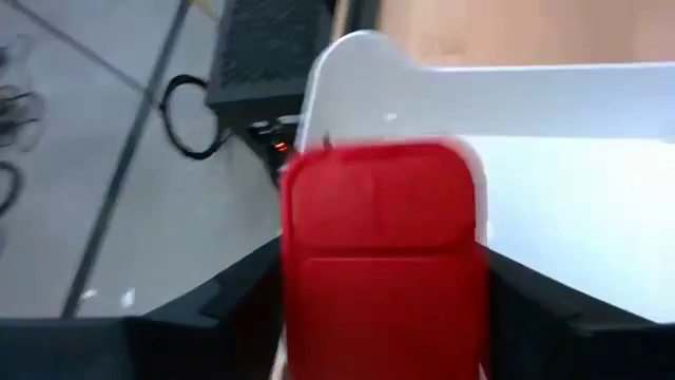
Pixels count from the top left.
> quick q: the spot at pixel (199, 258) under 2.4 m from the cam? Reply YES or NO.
YES.
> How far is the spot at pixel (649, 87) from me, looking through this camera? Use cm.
14.9 cm.
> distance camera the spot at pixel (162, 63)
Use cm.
150.6 cm.
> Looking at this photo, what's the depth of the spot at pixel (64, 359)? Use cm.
3.6 cm.
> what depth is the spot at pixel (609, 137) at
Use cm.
18.1 cm.
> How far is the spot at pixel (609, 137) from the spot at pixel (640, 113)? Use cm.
2.0 cm.
